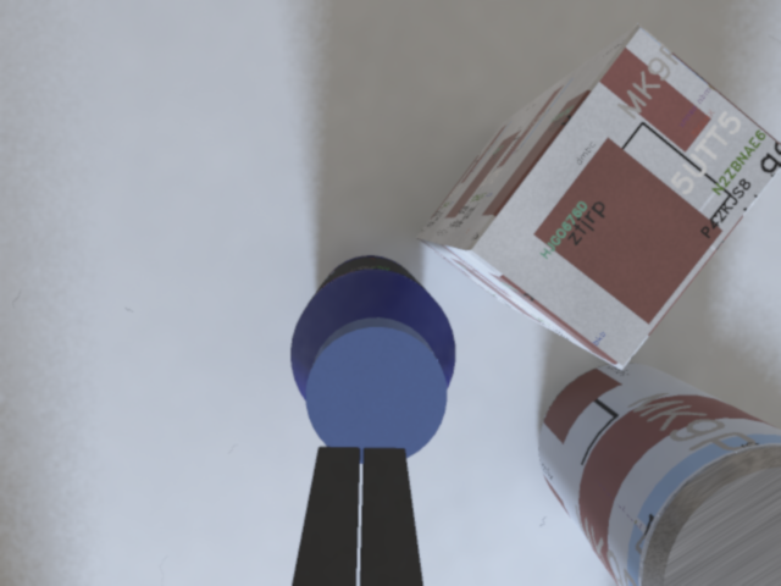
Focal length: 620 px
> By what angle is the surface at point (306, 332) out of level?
~70 degrees
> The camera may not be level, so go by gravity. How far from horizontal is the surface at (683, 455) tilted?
~90 degrees
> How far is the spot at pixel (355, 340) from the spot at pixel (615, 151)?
~2.7 inches
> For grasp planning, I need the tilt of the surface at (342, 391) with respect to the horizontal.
~0 degrees
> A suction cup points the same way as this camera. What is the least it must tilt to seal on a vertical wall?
~83 degrees
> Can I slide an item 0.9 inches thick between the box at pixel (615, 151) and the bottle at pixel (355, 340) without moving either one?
No
